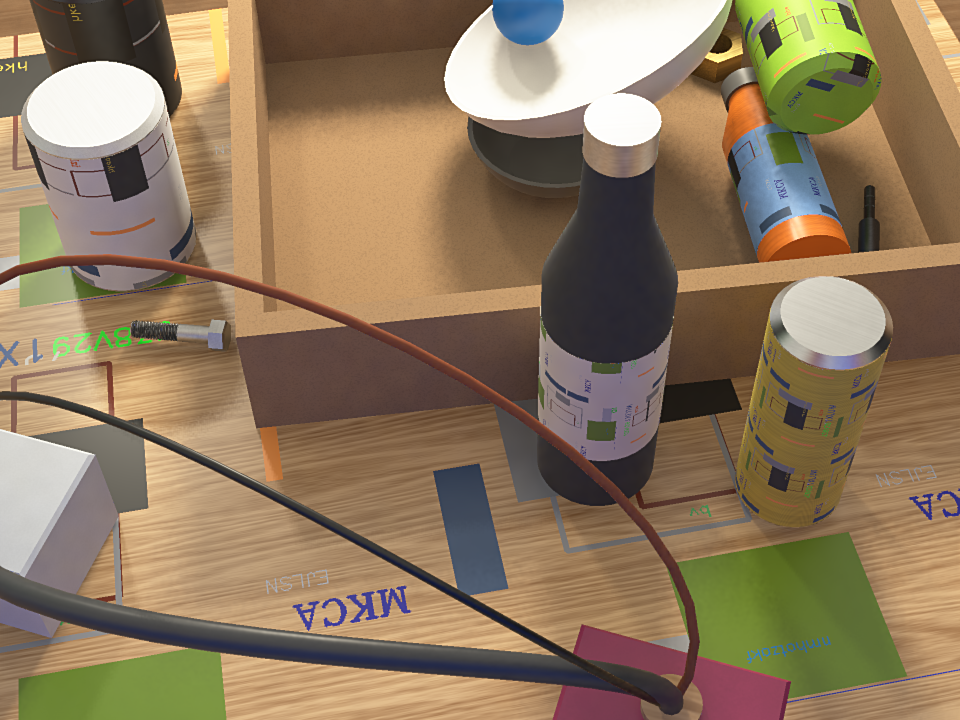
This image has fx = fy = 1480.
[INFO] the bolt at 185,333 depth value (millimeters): 799
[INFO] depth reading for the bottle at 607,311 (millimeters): 628
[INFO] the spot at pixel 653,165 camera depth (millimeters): 589
